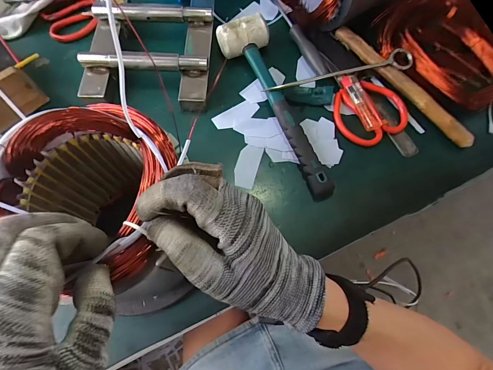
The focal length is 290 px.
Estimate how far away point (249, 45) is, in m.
0.377
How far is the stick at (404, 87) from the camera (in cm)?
41.9
